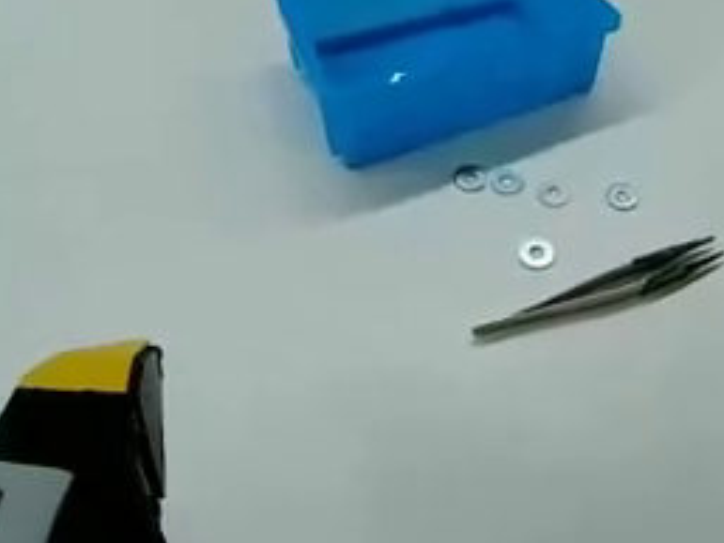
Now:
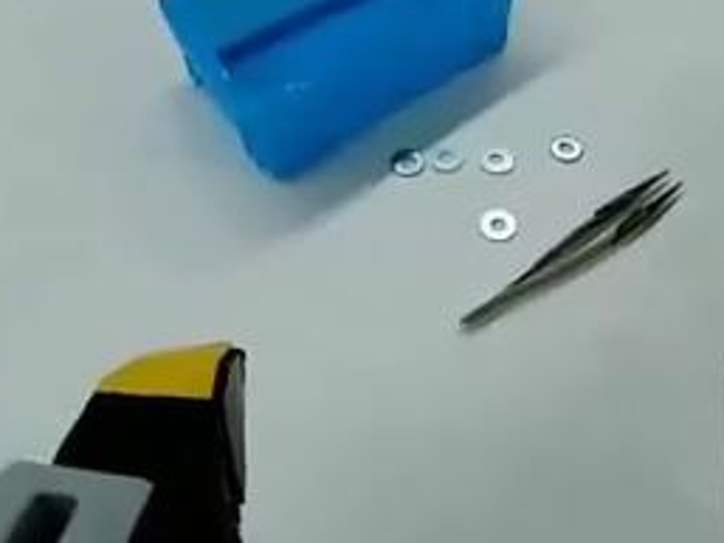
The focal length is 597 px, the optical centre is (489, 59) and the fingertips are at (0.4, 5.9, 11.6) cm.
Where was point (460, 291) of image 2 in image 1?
[483, 306]
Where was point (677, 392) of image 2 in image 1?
[684, 435]
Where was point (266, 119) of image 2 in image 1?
[349, 113]
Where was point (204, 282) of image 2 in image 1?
[252, 252]
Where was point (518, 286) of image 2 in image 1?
[537, 312]
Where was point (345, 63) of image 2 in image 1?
[429, 73]
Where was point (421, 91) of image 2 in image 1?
[503, 114]
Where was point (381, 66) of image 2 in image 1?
[465, 83]
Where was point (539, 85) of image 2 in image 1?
[617, 131]
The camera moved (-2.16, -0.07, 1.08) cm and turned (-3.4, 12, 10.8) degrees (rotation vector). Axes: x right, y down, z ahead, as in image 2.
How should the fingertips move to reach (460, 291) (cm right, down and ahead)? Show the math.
Match in image 1: (483, 306)
Lens distortion: too large to triangulate
Estimated depth ≈ 23.0 cm
Right of the camera ≈ -1.2 cm
Down from the camera ≈ 9.4 cm
Offset = (right, down, depth) - fingertips = (-1.2, 9.4, 23.0) - (0.4, 5.9, 11.6) = (-1.6, 3.5, 11.4) cm
Between the fingers? no
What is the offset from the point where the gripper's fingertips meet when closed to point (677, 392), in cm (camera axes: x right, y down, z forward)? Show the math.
Match in image 1: (684, 435)
Lens distortion: too large to triangulate
Estimated depth ≈ 19.7 cm
Right of the camera ≈ 7.3 cm
Down from the camera ≈ 12.9 cm
Offset = (right, down, depth) - fingertips = (7.3, 12.9, 19.7) - (0.4, 5.9, 11.6) = (6.9, 7.0, 8.1) cm
Between the fingers? no
